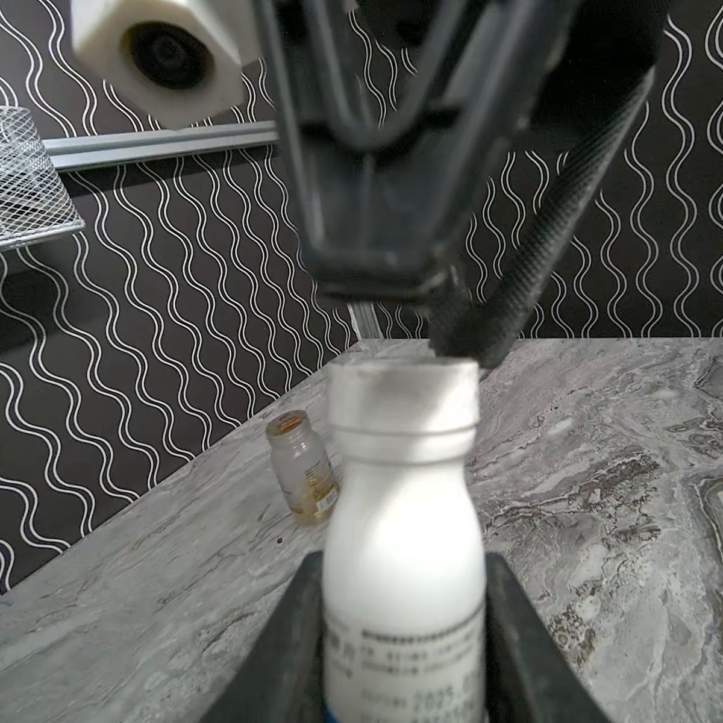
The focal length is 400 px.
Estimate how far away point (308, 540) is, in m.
0.370
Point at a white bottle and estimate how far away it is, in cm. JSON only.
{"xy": [404, 573], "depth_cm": 7.0}
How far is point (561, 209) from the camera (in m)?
0.096
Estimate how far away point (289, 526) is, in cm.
39.4
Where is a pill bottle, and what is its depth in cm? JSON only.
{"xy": [300, 460], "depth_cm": 36.9}
